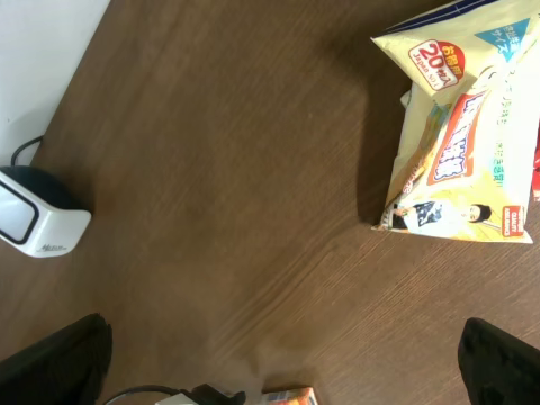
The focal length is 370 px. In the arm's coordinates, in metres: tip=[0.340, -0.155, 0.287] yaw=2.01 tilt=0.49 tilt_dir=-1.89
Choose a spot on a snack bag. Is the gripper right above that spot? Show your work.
Snack bag: at (470, 50)
Going straight down, the gripper lands at: (386, 214)
Gap right in the picture ≈ 0.057 m
Gap up in the picture ≈ 0.120 m
Picture right, in the arm's axes = (cos(yaw), sin(yaw)) = (cos(2.01), sin(2.01)) = (-0.425, 0.905)
Picture up, in the arm's axes = (-sin(yaw), cos(yaw)) = (-0.905, -0.425)
Move = gap right × picture right + gap up × picture up = 0.057 × (-0.425, 0.905) + 0.120 × (-0.905, -0.425) = (-0.133, 0.001) m
Goal = tip + move = (0.340, -0.155) + (-0.133, 0.001) = (0.207, -0.154) m
Length of the move = √((-0.133)² + 0.001²) = 0.133 m
Lined up (within 0.02 m)? 0.133 ≥ 0.02, so no
